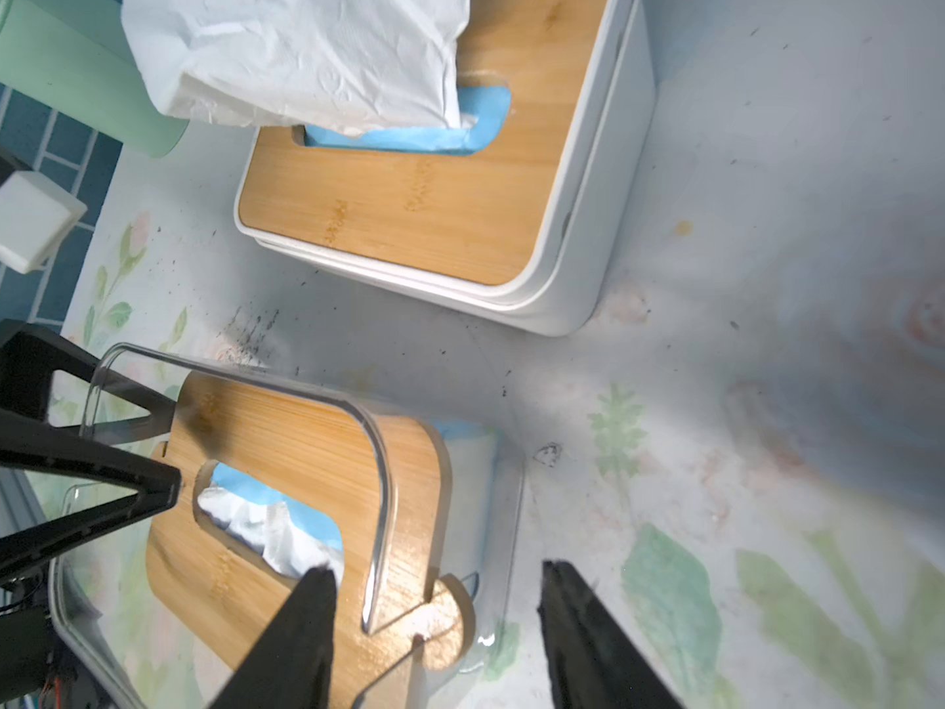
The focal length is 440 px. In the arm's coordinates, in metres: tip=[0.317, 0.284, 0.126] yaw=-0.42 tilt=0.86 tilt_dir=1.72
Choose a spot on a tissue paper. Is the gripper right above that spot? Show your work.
Tissue paper: at (287, 23)
Where the gripper would land: (572, 514)
Gap right in the image ≈ -0.049 m
Gap up in the image ≈ 0.151 m
Image right, in the arm's axes = (cos(yaw), sin(yaw)) = (cos(-0.42), sin(-0.42)) = (0.913, -0.408)
Image up, in the arm's axes = (-sin(yaw), cos(yaw)) = (0.408, 0.913)
Move = gap right × image right + gap up × image up = -0.049 × (0.913, -0.408) + 0.151 × (0.408, 0.913) = (0.017, 0.158) m
Goal = tip + move = (0.317, 0.284) + (0.017, 0.158) = (0.334, 0.442) m
Length of the move = √(0.017² + 0.158²) = 0.159 m
Lined up (within 0.02 m)? 0.159 ≥ 0.02, so no
